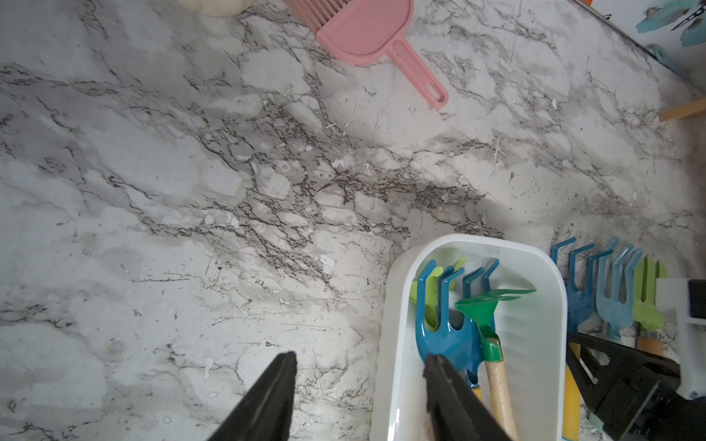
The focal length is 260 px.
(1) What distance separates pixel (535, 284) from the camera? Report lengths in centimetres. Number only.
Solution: 24.5
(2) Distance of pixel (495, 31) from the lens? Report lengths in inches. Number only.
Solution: 12.0
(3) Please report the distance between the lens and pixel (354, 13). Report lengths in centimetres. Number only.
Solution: 24.9
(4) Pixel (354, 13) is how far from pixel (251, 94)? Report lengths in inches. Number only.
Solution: 5.0
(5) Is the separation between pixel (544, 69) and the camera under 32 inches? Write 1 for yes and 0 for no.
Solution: 1
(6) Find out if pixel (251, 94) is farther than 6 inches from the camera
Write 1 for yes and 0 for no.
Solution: 1
